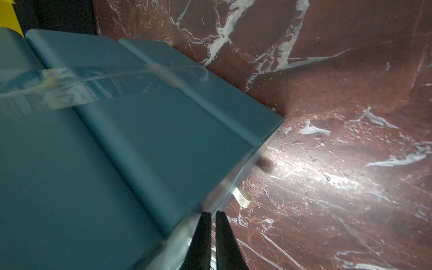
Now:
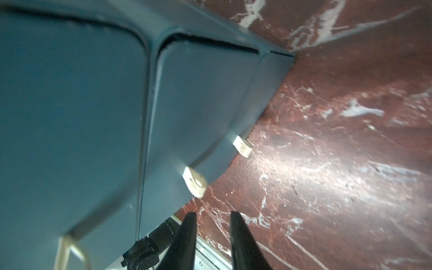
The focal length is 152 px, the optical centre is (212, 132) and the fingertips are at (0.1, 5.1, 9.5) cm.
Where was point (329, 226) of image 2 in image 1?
[295, 225]
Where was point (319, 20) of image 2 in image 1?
[278, 50]
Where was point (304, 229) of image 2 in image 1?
[275, 228]
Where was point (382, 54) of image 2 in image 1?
[327, 84]
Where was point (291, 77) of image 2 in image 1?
[259, 97]
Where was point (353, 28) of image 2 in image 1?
[304, 60]
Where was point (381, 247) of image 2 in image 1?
[334, 242]
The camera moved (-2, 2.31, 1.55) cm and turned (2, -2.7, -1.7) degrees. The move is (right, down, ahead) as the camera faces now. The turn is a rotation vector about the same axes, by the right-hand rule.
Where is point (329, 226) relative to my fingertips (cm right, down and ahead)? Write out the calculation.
Match in image 1: (295, 225)
Lens distortion: small
Without the rotation = (295, 225) rotated by (-2, 2.7, 1.7) degrees = (304, 238)
Parallax in x = 304 − 329 = -25 px
Pixels from centre = 304 − 212 = 92 px
Depth = (focal length × move right − pixels from centre × move ahead) ÷ parallax = (152 × (-2) − 92 × 1.55) ÷ (-25) = (-304 − 142.6) ÷ (-25) = -446.6 ÷ (-25) = 17.9 cm
Right of the camera ≈ 13.9 cm
Down from the camera ≈ 10.3 cm
Offset = (right, down, depth) − fingertips = (13.9, 10.3, 17.9) − (0.1, 5.1, 9.5) = (13.8, 5.2, 8.4) cm
Is that point where the fingertips would close? no
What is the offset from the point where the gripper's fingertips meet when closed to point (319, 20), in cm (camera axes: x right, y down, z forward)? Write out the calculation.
Match in image 1: (278, 50)
Lens distortion: small
Without the rotation = (278, 50) rotated by (-2, 2.7, 1.7) degrees = (288, 57)
Parallax in y = 57 − 20 = 37 px
Pixels from centre = 57 − 132 = -75 px
Depth = (focal length × move down − pixels from centre × move ahead) ÷ parallax = (152 × 2.31 − (-75) × 1.55) ÷ 37 = (351.12 − (-116.25)) ÷ 37 = 467.37 ÷ 37 = 12.6 cm
Right of the camera ≈ 9.0 cm
Down from the camera ≈ -8.7 cm
Offset = (right, down, depth) − fingertips = (9.0, -8.7, 12.6) − (0.1, 5.1, 9.5) = (8.9, -13.8, 3.1) cm
Is that point where the fingertips would close? no
